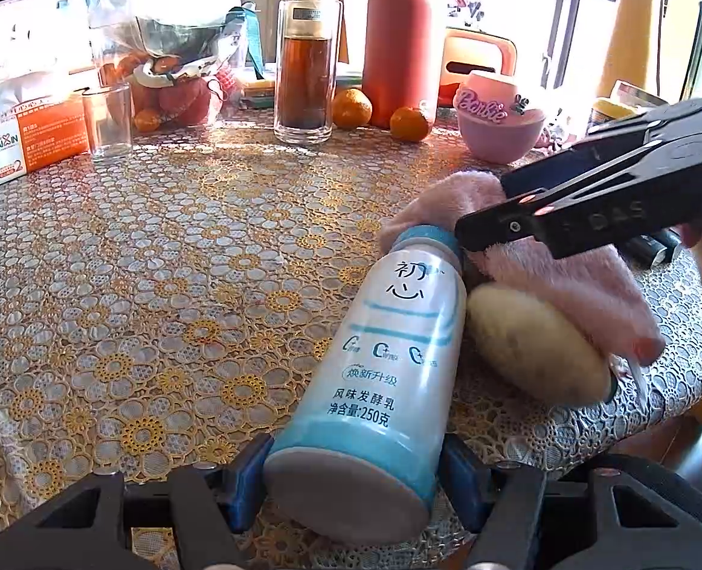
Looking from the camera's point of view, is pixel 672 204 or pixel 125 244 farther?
pixel 125 244

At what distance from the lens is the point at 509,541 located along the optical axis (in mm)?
63

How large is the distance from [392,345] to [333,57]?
1.320 feet

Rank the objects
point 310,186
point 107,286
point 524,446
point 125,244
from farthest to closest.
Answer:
1. point 310,186
2. point 125,244
3. point 107,286
4. point 524,446

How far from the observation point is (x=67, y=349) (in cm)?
19.8

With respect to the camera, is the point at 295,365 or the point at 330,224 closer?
the point at 295,365

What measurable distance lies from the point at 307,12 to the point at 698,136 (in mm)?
380

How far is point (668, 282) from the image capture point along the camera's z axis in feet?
1.04

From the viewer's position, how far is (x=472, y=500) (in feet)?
0.30

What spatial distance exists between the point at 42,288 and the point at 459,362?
251mm

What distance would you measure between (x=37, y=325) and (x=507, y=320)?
0.794ft

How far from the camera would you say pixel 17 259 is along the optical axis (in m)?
0.26

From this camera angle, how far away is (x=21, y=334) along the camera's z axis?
203mm

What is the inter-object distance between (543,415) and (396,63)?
0.46 m

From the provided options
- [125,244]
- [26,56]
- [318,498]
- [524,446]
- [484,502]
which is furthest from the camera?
[26,56]

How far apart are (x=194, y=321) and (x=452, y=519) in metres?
0.16

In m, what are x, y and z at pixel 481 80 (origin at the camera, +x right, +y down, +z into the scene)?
(0.136, -0.220, 0.431)

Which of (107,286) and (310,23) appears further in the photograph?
(310,23)

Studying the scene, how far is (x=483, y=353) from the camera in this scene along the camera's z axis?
188 millimetres

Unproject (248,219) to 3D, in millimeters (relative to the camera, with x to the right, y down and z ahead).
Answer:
(-73, -48, 319)

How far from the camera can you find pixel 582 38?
222.8 cm

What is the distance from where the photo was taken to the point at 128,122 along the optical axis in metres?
0.43

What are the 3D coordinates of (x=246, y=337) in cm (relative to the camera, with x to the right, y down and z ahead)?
(-5.2, 2.5, 21.9)
